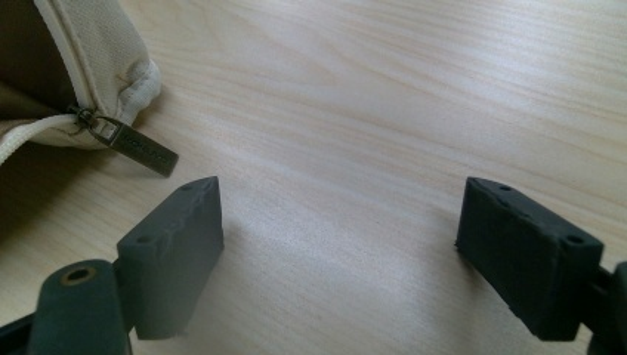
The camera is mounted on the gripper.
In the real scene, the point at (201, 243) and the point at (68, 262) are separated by 6 cm, point to point.
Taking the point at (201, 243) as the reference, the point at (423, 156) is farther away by 5 cm.
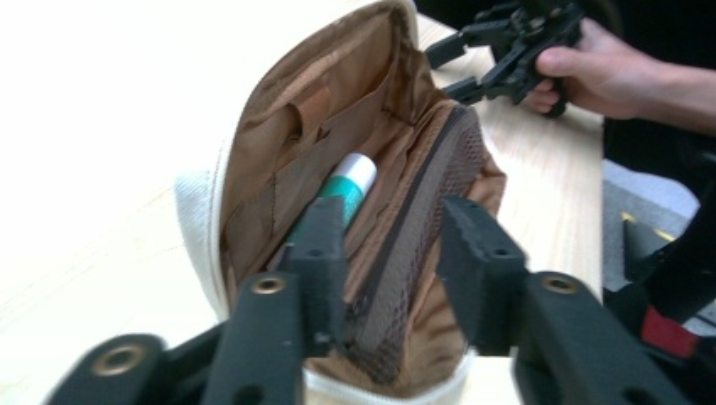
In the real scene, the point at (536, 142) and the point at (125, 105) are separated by 36 cm, point to point.
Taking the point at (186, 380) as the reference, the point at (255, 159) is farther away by 8 cm.
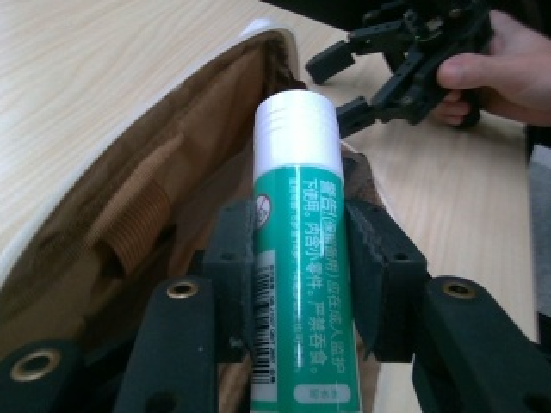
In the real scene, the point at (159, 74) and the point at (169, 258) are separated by 20 cm, point to point.
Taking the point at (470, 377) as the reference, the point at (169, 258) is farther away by 13 cm.
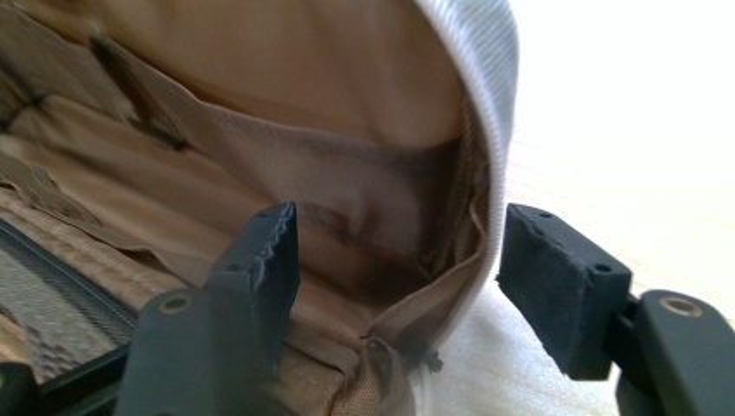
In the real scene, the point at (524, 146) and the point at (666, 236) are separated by 6 cm, point to point.
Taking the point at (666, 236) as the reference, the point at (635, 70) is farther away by 4 cm.
